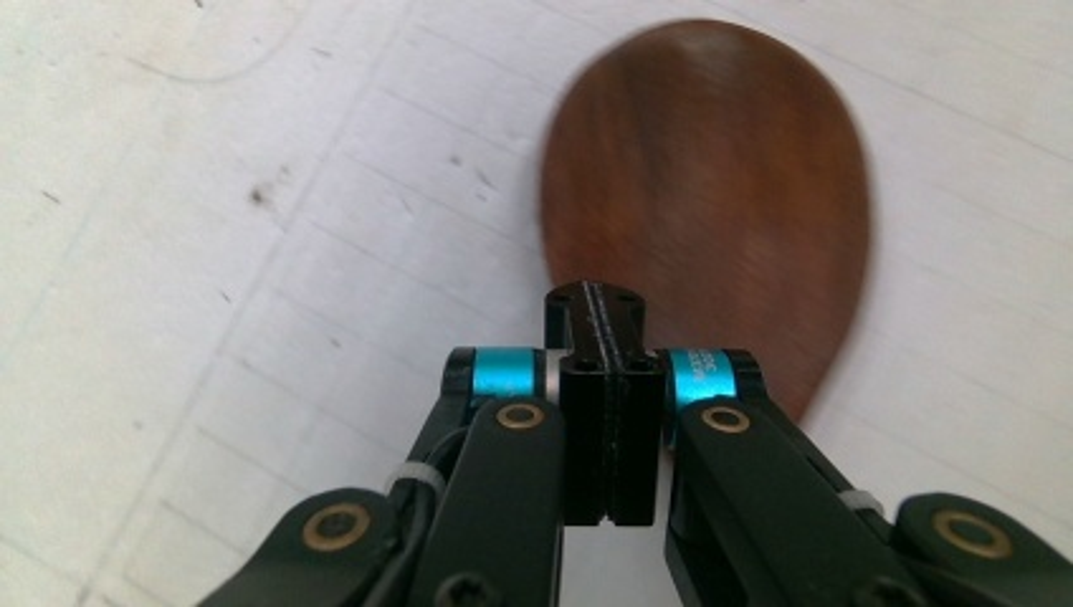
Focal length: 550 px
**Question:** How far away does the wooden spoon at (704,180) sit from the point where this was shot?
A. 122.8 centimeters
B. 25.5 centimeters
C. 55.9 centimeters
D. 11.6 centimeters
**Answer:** D

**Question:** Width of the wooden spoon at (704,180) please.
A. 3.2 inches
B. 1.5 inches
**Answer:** A

